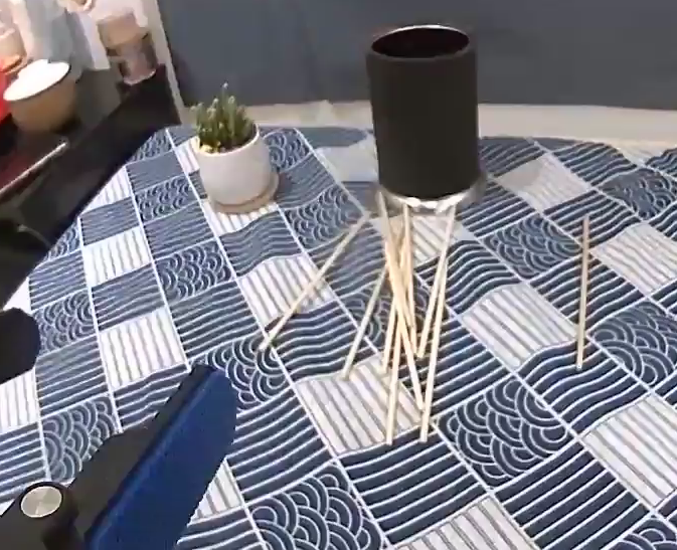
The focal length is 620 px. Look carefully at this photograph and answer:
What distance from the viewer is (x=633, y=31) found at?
60.8cm

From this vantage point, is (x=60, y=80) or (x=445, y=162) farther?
(x=60, y=80)

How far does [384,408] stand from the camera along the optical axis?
0.442 m

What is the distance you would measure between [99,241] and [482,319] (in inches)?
16.67

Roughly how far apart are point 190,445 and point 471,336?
394mm

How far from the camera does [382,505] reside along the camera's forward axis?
0.381m

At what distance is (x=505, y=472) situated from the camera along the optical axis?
0.381 meters

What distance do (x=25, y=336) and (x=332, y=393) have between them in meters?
0.314

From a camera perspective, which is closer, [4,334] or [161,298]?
[4,334]

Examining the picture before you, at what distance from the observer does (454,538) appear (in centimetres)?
35.4

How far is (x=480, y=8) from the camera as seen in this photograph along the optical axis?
2.146ft

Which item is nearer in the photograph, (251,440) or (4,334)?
(4,334)

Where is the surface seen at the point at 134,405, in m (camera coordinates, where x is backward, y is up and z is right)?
(-0.477, -0.107, -0.168)

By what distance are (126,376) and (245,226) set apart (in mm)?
208

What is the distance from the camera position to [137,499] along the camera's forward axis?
8.6cm

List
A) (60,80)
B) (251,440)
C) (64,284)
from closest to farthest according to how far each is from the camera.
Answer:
(251,440) → (64,284) → (60,80)

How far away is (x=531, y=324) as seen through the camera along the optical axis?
0.465 meters

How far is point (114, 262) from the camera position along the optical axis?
0.622 meters

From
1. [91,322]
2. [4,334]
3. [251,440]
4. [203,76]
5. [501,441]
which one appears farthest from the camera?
[203,76]

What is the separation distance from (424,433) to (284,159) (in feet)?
1.334

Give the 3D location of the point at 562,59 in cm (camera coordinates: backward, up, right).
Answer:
(-66.2, 25.2, 25.8)

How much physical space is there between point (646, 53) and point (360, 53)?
0.351 meters

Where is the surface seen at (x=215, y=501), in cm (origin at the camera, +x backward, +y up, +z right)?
(-40.3, -15.5, -8.9)
